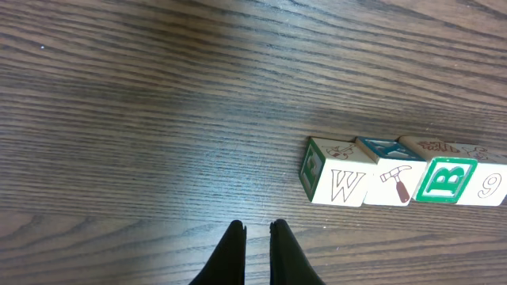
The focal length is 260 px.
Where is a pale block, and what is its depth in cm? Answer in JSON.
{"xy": [337, 166], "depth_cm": 13.5}
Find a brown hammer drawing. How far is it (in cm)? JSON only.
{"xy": [393, 173], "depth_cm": 14.1}
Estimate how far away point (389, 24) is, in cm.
13.6
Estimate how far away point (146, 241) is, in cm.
18.2
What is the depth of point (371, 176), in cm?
14.0
